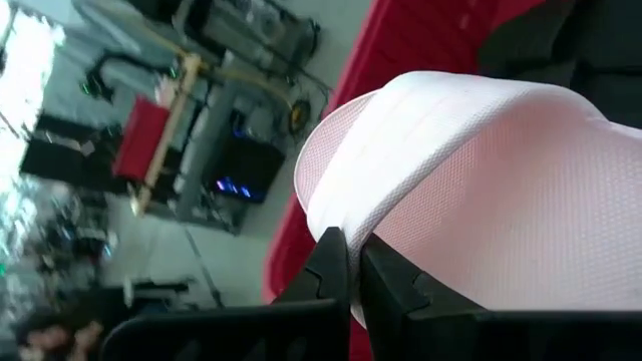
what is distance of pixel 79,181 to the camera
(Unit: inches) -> 102.7 in.
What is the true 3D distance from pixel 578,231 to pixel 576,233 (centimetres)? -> 0.1 cm.
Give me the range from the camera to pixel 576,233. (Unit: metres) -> 0.118 m.
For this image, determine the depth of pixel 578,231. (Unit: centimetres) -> 11.8 cm.
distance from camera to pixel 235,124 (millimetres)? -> 2553 mm.
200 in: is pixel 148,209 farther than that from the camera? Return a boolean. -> False
